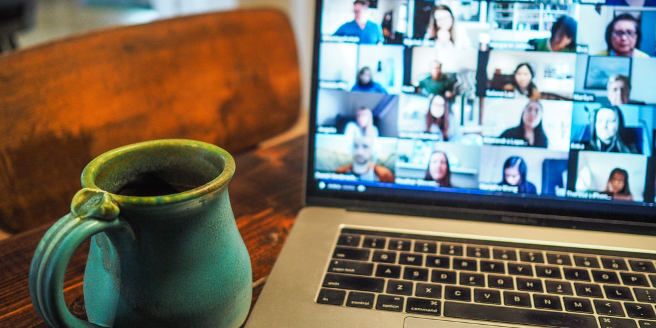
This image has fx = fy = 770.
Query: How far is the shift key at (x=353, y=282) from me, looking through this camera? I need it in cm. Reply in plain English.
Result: The shift key at (x=353, y=282) sits about 51.6 centimetres away.
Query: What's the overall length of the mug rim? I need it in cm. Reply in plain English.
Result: Maybe 8.6 centimetres.
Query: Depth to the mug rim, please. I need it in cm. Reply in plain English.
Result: Its depth is about 41.4 centimetres.
